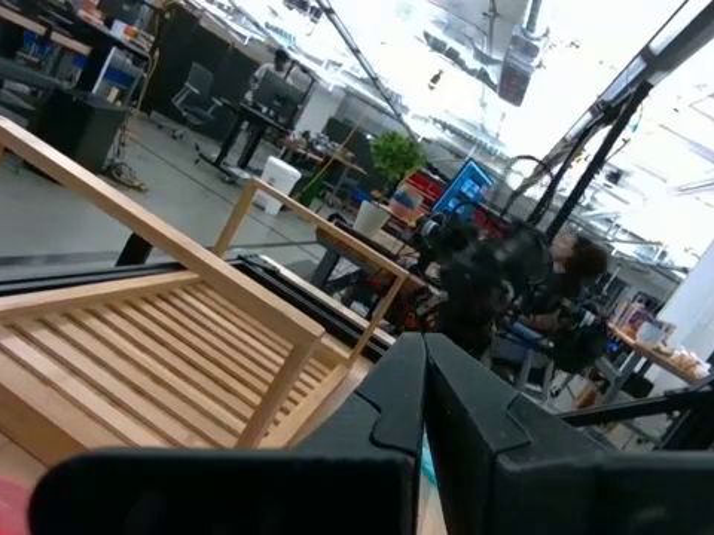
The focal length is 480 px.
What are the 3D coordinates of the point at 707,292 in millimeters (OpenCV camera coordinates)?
(3444, 242, 4500)

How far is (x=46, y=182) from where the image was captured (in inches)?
128.09

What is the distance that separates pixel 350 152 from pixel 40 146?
557.1 centimetres

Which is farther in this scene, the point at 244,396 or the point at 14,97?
the point at 14,97

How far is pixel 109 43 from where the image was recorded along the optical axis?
3.840m

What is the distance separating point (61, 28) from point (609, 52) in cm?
447.8

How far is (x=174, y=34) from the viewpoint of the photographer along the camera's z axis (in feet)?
18.888

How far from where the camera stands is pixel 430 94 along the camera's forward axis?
5443 millimetres

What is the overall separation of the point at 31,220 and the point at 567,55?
182.83 inches

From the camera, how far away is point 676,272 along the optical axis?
4885 millimetres

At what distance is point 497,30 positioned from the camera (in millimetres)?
5036

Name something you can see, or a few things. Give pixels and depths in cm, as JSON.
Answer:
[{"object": "slatted wooden shelf", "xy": [128, 342], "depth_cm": 46.7}]

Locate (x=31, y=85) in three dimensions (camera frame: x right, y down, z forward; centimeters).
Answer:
(-214.8, -120.7, 329.6)

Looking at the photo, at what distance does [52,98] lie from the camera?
3.250 metres

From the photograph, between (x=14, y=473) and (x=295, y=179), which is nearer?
(x=14, y=473)

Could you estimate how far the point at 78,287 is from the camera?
1.576 ft

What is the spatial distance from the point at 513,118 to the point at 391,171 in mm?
3731

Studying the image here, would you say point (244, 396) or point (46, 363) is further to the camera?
point (244, 396)
